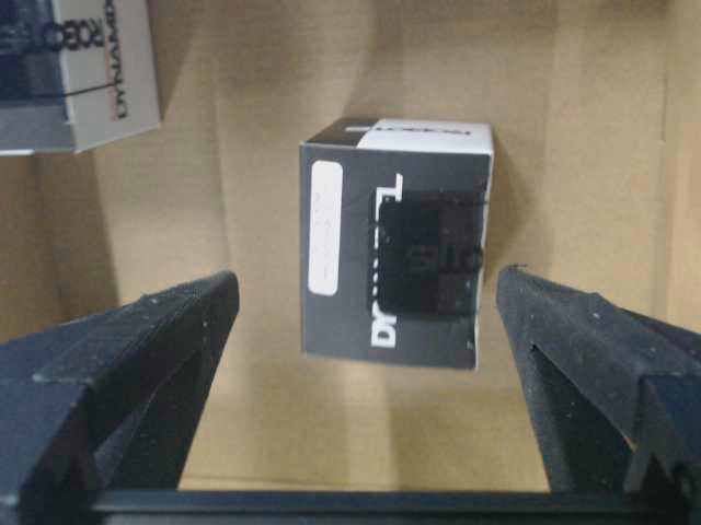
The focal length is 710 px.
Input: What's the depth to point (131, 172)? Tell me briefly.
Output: Estimated at 24.3 cm.
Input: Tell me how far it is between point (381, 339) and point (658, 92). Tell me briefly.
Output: Somewhere around 11.0 cm.
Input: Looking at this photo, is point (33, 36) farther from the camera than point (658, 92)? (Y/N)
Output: N.
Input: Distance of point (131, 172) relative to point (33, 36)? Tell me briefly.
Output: roughly 6.9 cm
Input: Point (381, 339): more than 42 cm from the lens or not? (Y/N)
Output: N.
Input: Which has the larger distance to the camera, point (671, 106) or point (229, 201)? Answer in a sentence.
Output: It's point (229, 201).
